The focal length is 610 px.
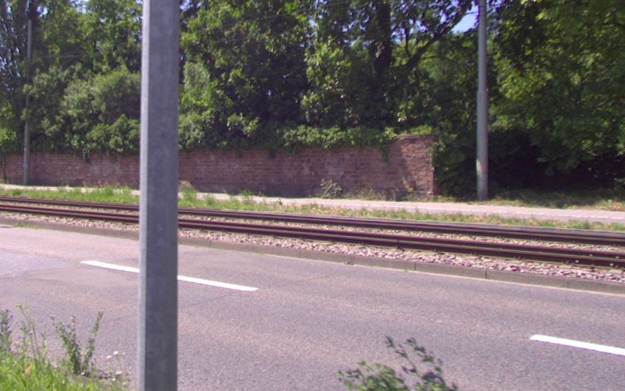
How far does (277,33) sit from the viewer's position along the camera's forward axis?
87.0 feet

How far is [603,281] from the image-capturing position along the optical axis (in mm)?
9080

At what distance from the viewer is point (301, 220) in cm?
1882

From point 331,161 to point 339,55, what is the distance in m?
4.10

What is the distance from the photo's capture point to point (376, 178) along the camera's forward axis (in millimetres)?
23793

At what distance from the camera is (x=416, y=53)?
33.6 m

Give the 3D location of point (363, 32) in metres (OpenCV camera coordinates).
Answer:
(2.01, -6.37, 25.11)

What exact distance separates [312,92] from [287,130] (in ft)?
7.30

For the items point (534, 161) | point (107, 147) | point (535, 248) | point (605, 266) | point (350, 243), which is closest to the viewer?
point (605, 266)

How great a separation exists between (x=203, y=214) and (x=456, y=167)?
8.97 m

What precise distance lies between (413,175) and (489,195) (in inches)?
99.9

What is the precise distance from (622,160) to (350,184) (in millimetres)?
15740

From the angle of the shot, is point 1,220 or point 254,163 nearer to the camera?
point 1,220

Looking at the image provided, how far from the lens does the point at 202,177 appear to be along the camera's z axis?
94.0 ft

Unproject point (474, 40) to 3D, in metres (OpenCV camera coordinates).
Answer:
(6.63, -6.32, 27.05)

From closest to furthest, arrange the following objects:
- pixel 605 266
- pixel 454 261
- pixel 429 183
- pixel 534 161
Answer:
pixel 605 266, pixel 454 261, pixel 429 183, pixel 534 161

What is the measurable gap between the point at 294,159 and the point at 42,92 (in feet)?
60.1

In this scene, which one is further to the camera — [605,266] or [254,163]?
[254,163]

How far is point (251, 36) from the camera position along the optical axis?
2679 centimetres

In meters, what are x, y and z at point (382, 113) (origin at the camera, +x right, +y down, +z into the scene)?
(2.61, -3.06, 24.31)

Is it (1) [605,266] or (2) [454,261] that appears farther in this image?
(2) [454,261]

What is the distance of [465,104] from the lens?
26.8 metres

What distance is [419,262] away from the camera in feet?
33.8
